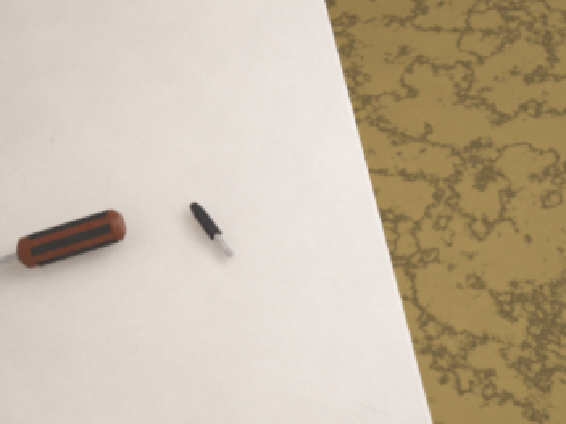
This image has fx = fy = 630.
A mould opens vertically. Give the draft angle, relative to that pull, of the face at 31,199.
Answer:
90 degrees
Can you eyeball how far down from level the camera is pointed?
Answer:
59 degrees
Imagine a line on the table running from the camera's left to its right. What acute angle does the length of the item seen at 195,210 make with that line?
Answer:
55 degrees
